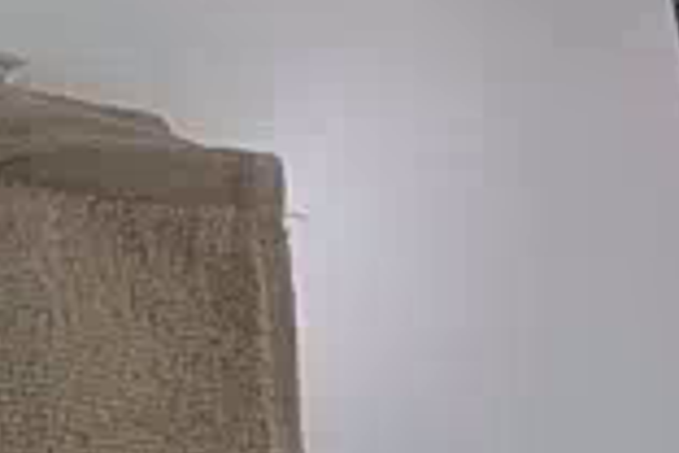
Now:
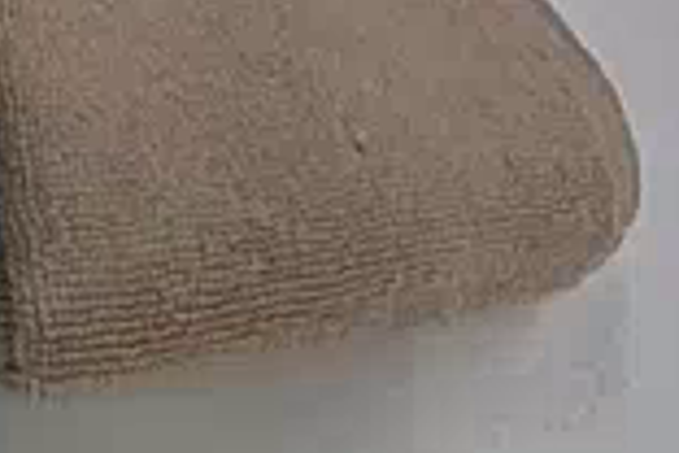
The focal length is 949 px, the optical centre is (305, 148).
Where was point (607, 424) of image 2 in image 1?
out of view
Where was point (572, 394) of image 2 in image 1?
out of view
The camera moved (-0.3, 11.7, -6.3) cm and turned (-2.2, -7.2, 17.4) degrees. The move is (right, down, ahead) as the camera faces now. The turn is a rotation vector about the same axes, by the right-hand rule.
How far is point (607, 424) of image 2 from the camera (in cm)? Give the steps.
In image 1: out of view, so can't triangulate
Depth by eye ≈ 25.8 cm
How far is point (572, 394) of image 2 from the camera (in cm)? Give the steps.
In image 1: out of view, so can't triangulate
Depth by eye ≈ 25.8 cm
